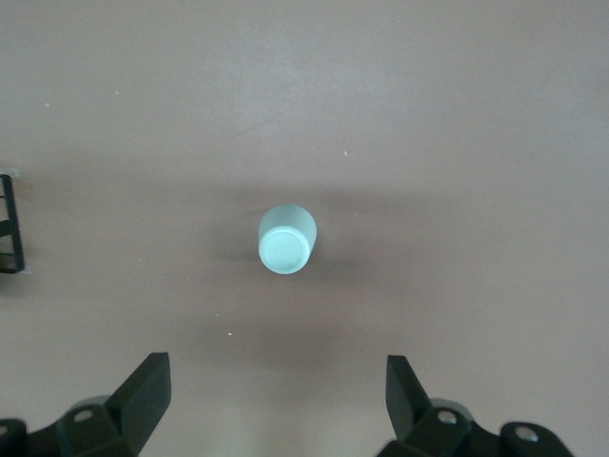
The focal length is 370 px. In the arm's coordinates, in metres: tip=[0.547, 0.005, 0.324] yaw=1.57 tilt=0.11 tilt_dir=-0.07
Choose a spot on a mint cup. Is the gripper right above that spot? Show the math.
Mint cup: at (286, 239)
Going straight down, the gripper lands at: (296, 234)
Gap right in the picture ≈ -0.011 m
Gap up in the picture ≈ -0.006 m
Picture right, in the arm's axes = (cos(yaw), sin(yaw)) = (cos(1.57), sin(1.57)) = (0.001, 1.000)
Picture up, in the arm's axes = (-sin(yaw), cos(yaw)) = (-1.000, 0.001)
Move = gap right × picture right + gap up × picture up = -0.011 × (0.001, 1.000) + (-0.006) × (-1.000, 0.001) = (0.006, -0.011) m
Target = tip + move = (0.547, 0.005) + (0.006, -0.011) = (0.553, -0.006) m
Distance to move = √(0.006² + (-0.011)²) = 0.013 m
Lined up (within 0.02 m)? 0.013 < 0.02, so yes
